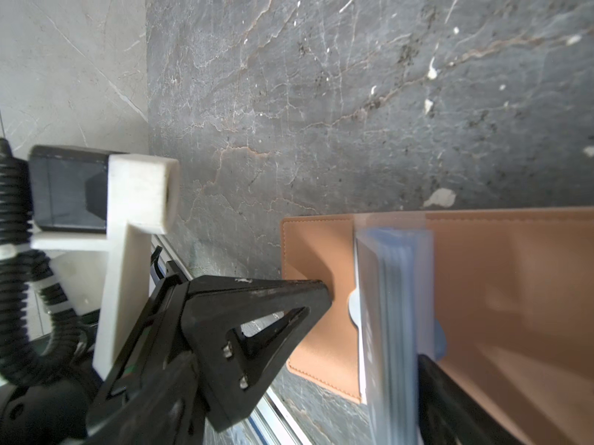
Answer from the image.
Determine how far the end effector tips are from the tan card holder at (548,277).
0.091 m in a straight line.
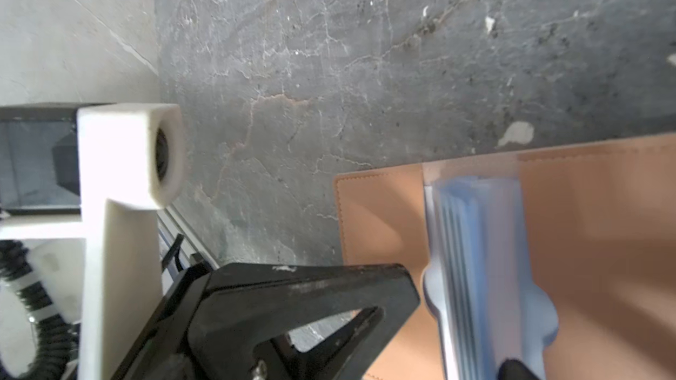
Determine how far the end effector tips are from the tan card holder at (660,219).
0.095 m in a straight line.
